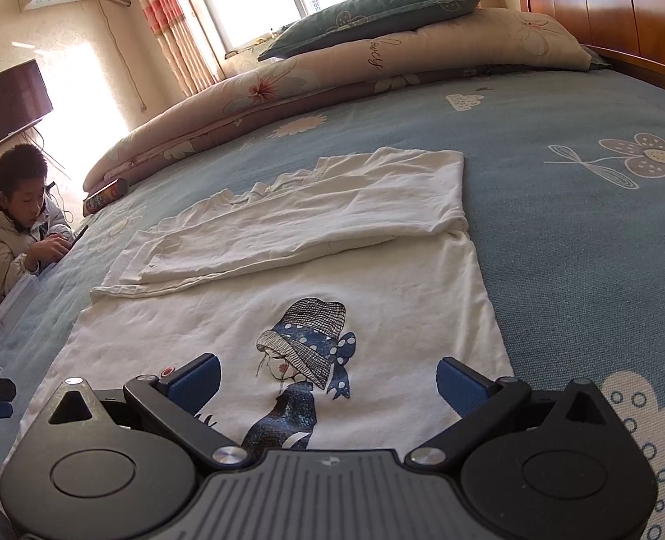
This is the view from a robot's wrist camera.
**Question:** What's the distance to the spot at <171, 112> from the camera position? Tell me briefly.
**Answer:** The spot at <171, 112> sits 38.2 in from the camera.

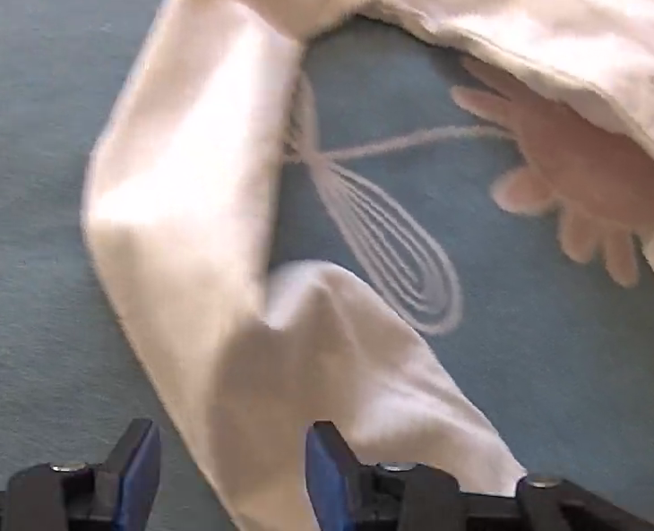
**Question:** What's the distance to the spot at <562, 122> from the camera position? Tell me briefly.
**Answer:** The spot at <562, 122> sits 11.9 in from the camera.

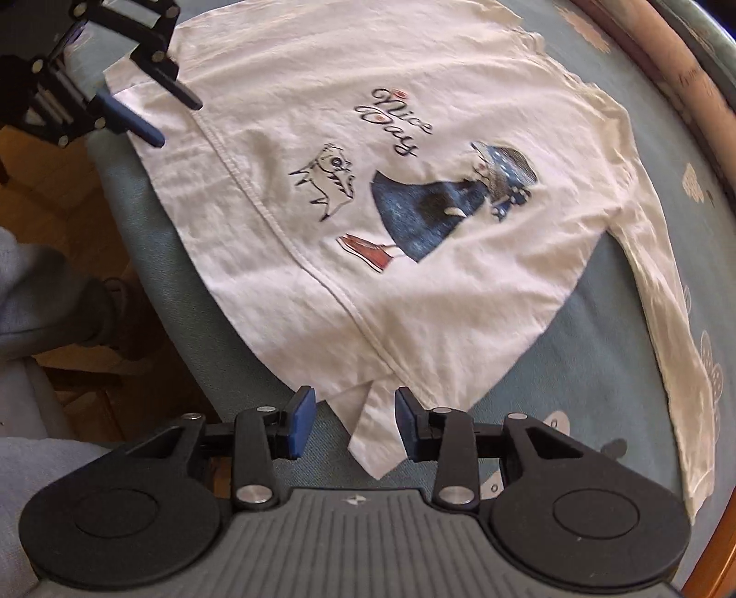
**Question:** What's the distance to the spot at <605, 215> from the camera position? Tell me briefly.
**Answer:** The spot at <605, 215> sits 10.6 in from the camera.

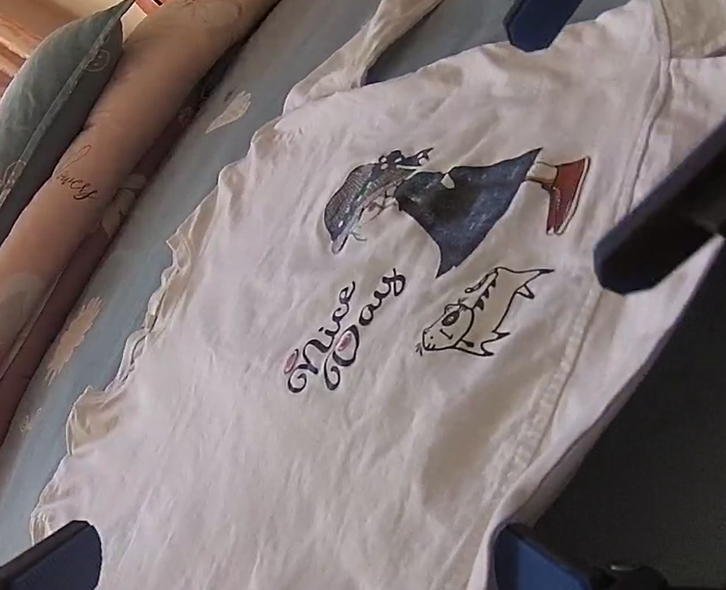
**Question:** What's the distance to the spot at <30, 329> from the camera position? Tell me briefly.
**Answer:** The spot at <30, 329> sits 36.8 in from the camera.

